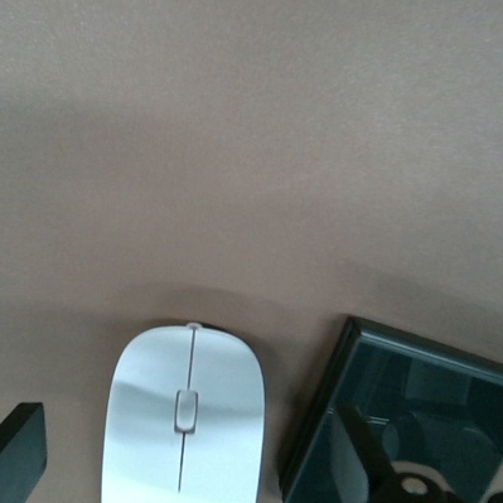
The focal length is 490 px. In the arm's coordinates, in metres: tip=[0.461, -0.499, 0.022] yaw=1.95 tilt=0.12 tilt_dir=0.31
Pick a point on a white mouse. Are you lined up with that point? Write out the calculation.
White mouse: at (185, 449)
Spot straight below the gripper: (189, 435)
Offset right in the image: about -0.001 m
Offset up in the image: about -0.005 m
Image right, in the arm's axes = (cos(yaw), sin(yaw)) = (cos(1.95), sin(1.95)) = (-0.370, 0.929)
Image up, in the arm's axes = (-sin(yaw), cos(yaw)) = (-0.929, -0.370)
Move = offset right * image right + offset up * image up = -0.001 * (-0.370, 0.929) + (-0.005) * (-0.929, -0.370) = (0.005, 0.001) m
Target = tip + move = (0.461, -0.499) + (0.005, 0.001) = (0.466, -0.498) m
Distance to move = sqrt(0.005^2 + 0.001^2) = 0.005 m
Lined up (within 0.02 m)? 0.005 < 0.02, so yes
